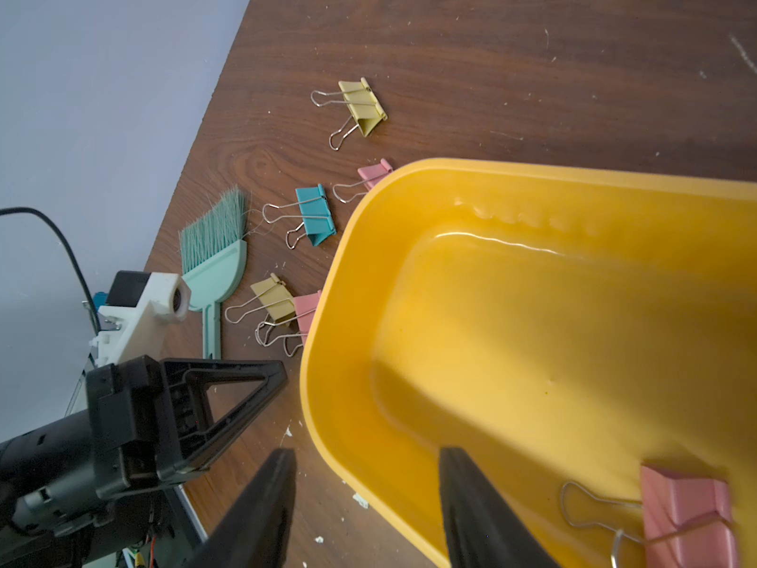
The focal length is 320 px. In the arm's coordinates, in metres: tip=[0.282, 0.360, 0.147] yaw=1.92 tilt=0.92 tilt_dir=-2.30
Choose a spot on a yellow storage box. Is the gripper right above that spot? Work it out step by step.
Yellow storage box: pixel (524, 295)
Going straight down, the gripper lands at: (461, 433)
Offset right in the picture: about 0.045 m
Offset up in the picture: about 0.075 m
Picture right, in the arm's axes = (cos(yaw), sin(yaw)) = (cos(1.92), sin(1.92)) = (-0.342, 0.940)
Picture up, in the arm's axes = (-sin(yaw), cos(yaw)) = (-0.940, -0.342)
Move = offset right * picture right + offset up * picture up = 0.045 * (-0.342, 0.940) + 0.075 * (-0.940, -0.342) = (-0.086, 0.017) m
Goal = tip + move = (0.282, 0.360) + (-0.086, 0.017) = (0.196, 0.377) m
Length of the move = sqrt((-0.086)^2 + 0.017^2) = 0.088 m
Lined up (within 0.02 m)? 0.088 >= 0.02, so no
